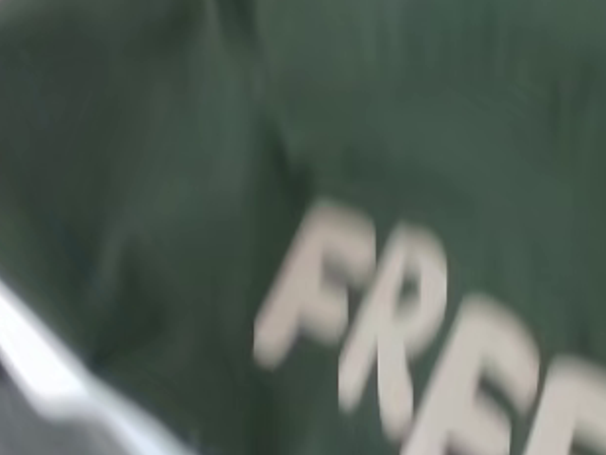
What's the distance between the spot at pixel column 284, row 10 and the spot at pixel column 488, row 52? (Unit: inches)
about 4.0in
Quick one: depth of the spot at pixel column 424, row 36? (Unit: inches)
about 14.6in
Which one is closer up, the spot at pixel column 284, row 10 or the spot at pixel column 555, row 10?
the spot at pixel column 555, row 10
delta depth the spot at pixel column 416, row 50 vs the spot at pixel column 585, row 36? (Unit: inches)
about 2.1in
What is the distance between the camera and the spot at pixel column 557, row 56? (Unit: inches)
about 13.0in
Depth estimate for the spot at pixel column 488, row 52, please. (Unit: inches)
about 13.8in
